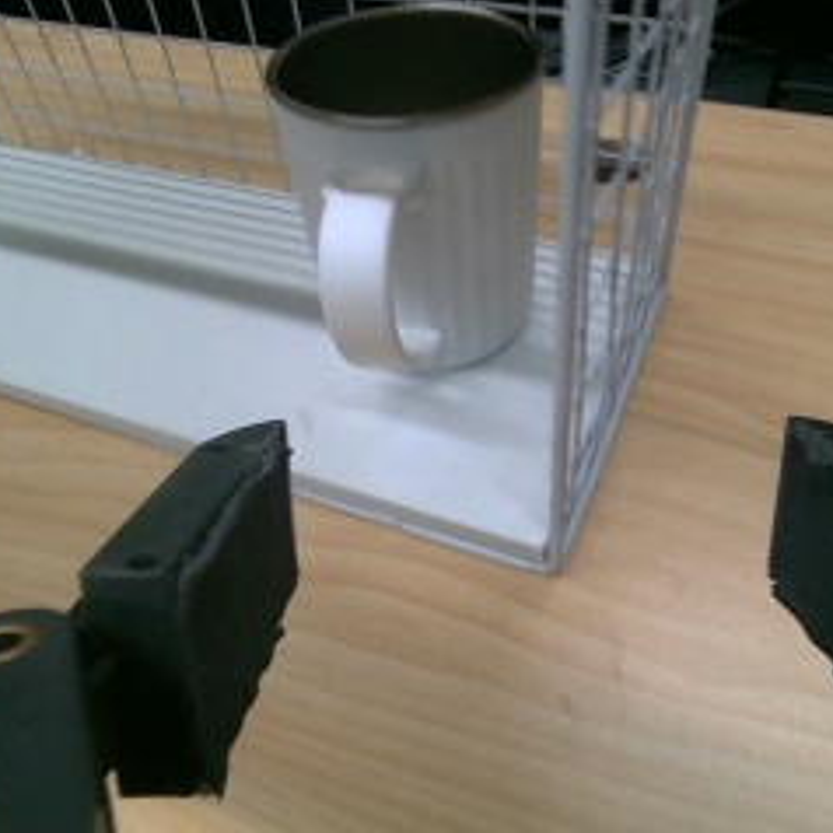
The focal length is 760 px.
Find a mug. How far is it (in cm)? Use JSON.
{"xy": [411, 187], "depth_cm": 21.4}
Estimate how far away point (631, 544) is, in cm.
24.9
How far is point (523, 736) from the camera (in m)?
0.208
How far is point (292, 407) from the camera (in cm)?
27.9
